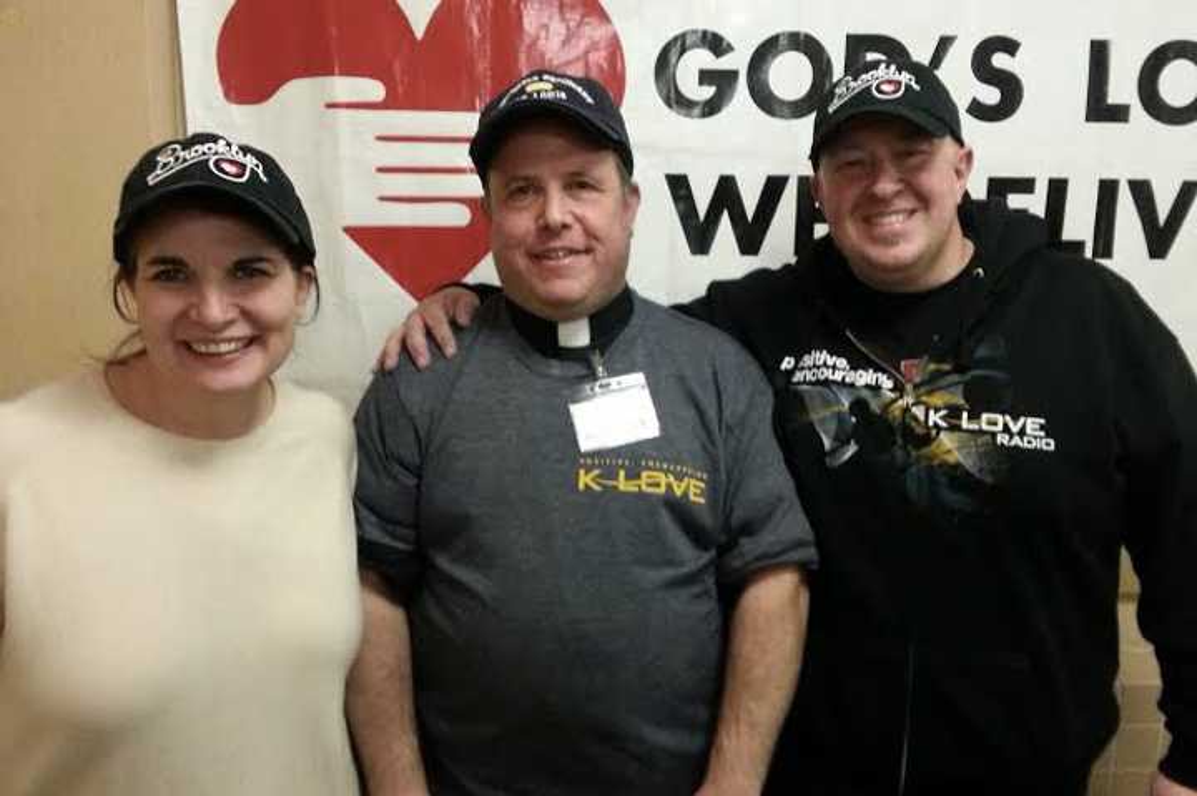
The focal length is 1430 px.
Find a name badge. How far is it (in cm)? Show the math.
Pixel: (614, 412)
Edge pixels: (574, 426), (652, 402)
Apparent size = √((652 - 574)² + (426 - 402)²) = 82 px
True size ≈ 9.3 cm
Distance = focal length · true size / apparent size = 1430 · 9.3 / 82 = 162.2 cm
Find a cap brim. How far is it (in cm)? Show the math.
Pixel: (213, 190)
Edge pixels: (123, 208), (313, 246)
Apparent size = √((313 - 123)² + (246 - 208)²) = 194 px
True size ≈ 18.0 cm
Distance = focal length · true size / apparent size = 1430 · 18.0 / 194 = 132.7 cm
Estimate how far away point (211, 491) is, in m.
1.395
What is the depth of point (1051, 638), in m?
1.639
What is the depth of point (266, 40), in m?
1.829
